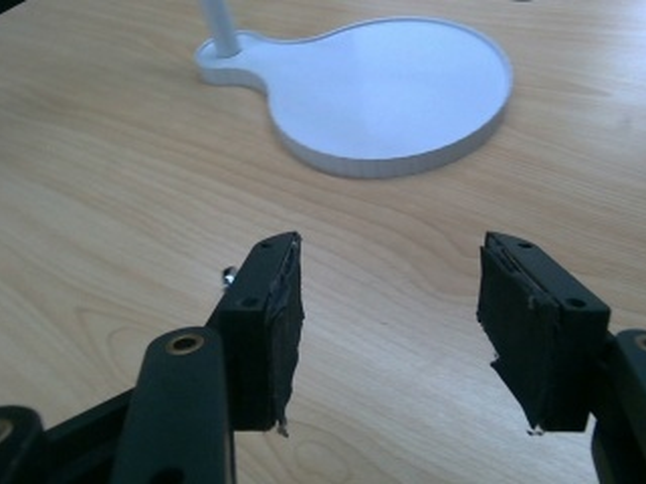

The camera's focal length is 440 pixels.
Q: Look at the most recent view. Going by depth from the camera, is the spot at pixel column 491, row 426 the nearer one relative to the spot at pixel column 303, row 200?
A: yes
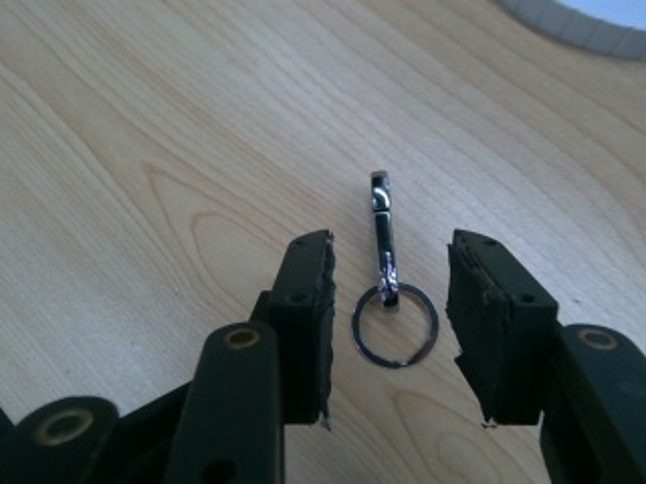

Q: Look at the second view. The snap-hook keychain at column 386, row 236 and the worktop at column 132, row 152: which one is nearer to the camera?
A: the snap-hook keychain
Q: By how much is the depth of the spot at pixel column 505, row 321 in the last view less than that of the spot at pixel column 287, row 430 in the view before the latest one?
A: 11.4 cm
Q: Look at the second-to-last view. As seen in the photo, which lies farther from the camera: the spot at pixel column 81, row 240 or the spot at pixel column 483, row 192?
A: the spot at pixel column 81, row 240
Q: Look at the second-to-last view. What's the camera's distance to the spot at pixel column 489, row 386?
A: ~18.3 cm
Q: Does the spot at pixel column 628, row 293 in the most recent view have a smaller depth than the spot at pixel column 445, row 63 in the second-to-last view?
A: yes
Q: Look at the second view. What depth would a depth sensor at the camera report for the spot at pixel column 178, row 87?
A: ~18.6 cm
